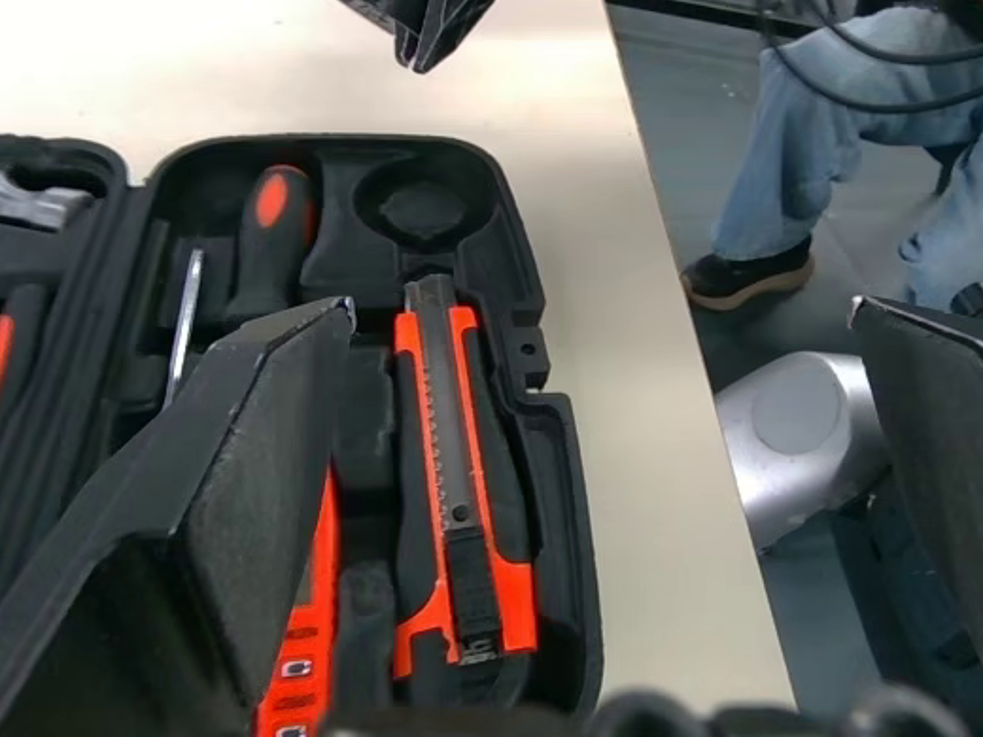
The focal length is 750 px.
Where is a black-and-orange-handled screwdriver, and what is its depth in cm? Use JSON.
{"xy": [276, 231], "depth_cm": 27.3}
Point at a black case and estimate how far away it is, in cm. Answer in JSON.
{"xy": [413, 206], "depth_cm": 30.6}
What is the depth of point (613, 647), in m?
0.211
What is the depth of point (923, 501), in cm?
8.3
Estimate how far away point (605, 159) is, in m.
0.369
